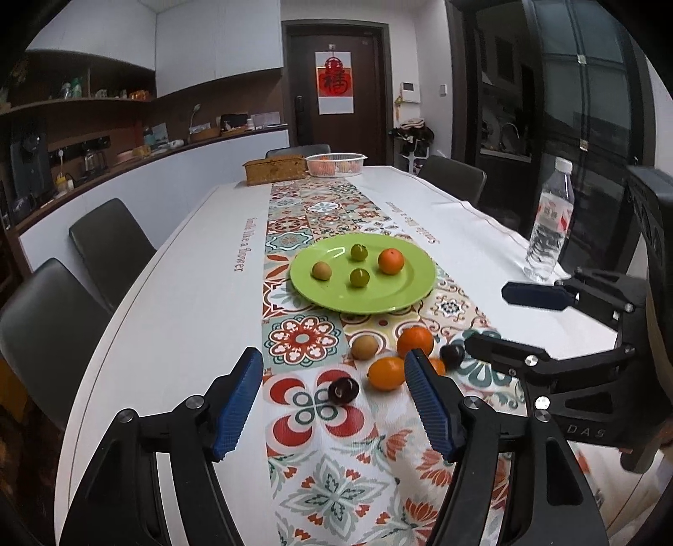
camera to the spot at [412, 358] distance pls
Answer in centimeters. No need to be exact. 11
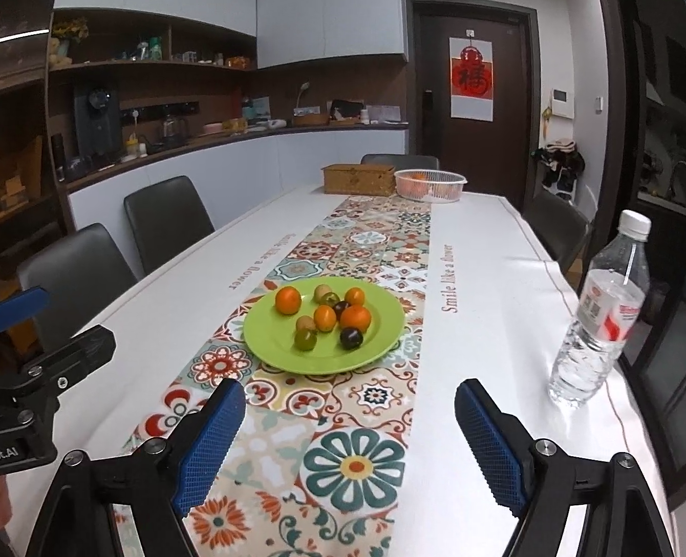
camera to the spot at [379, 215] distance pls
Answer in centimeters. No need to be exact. 88
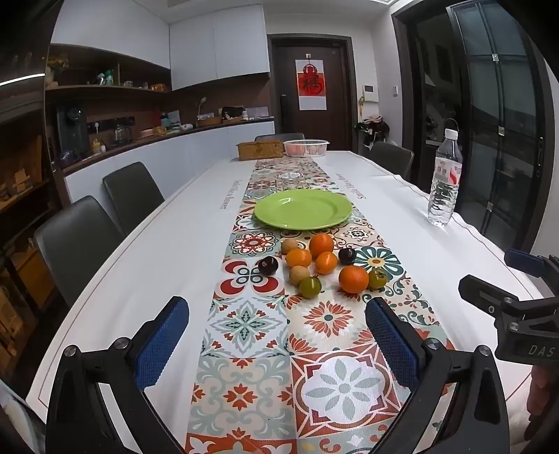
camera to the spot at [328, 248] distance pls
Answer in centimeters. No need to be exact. 32
